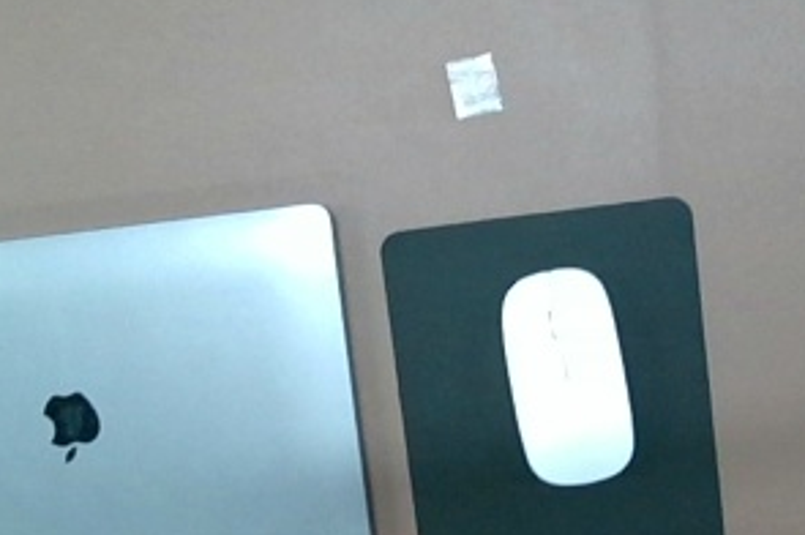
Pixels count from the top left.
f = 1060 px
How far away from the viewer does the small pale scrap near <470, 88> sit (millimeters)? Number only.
551
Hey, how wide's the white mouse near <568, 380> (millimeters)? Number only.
59
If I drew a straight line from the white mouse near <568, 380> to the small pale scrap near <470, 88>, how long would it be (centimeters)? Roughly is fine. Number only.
16
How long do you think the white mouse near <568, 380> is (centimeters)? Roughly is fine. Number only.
12
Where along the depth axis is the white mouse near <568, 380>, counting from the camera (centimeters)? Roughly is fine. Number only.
56
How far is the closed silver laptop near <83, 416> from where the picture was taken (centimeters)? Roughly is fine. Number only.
57
